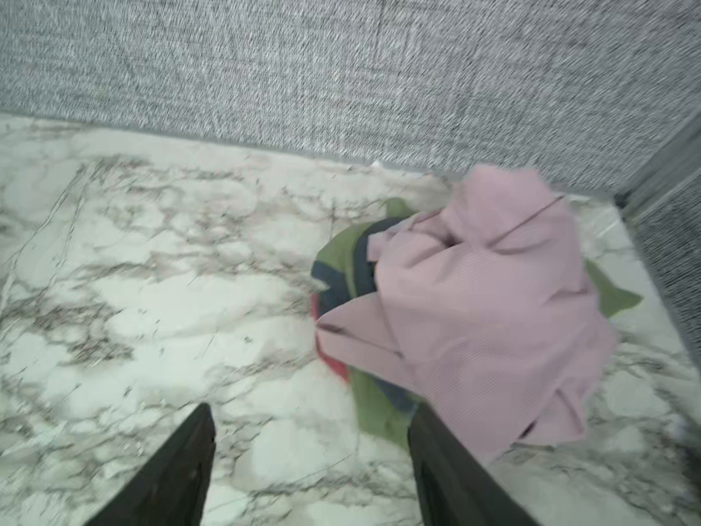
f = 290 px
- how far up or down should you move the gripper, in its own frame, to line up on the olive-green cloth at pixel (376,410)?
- Down 12.6 centimetres.
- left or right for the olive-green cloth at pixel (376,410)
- Right!
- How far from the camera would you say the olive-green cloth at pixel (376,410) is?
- Around 23.8 centimetres.
